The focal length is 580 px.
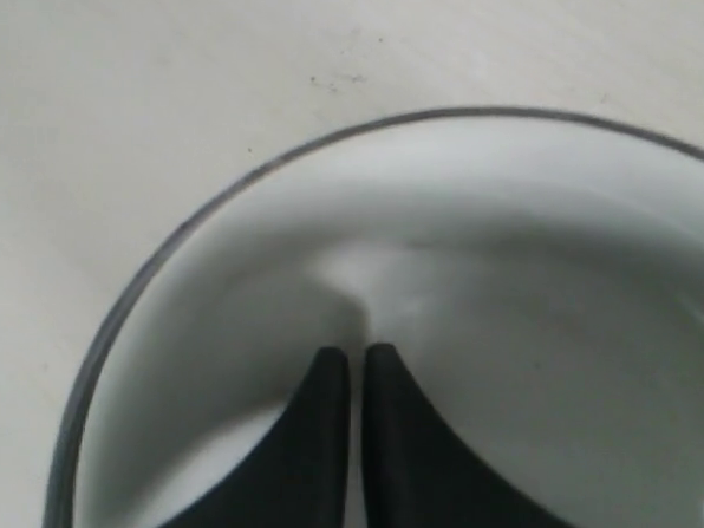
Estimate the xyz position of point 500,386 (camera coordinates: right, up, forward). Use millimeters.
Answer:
(38, -32, 153)

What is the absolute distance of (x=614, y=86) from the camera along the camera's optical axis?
0.516ft

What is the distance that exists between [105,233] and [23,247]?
3.5 centimetres

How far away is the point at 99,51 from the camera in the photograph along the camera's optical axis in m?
0.210

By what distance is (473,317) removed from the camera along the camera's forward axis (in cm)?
15.3

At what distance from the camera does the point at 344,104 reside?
0.592 feet

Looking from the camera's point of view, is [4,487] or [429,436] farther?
[4,487]

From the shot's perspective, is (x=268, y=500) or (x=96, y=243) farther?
(x=96, y=243)

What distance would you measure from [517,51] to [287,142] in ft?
0.245

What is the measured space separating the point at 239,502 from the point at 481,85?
138 mm

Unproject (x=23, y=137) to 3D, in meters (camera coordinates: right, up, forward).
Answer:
(-0.122, 0.047, 0.218)

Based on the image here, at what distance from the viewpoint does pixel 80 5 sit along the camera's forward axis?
215 mm

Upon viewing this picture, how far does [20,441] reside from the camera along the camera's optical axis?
0.677ft

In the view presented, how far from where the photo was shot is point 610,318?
0.486ft

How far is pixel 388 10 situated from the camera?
0.179m

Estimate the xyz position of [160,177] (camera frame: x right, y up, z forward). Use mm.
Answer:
(-65, 29, 199)

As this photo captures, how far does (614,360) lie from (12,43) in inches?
9.34

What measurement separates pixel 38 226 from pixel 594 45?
0.635 feet

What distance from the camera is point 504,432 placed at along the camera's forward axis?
15.1 cm

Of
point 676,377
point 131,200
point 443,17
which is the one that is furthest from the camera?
point 131,200

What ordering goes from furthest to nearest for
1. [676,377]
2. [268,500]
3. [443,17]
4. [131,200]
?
1. [131,200]
2. [443,17]
3. [676,377]
4. [268,500]

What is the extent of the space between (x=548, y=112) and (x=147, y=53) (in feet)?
0.454
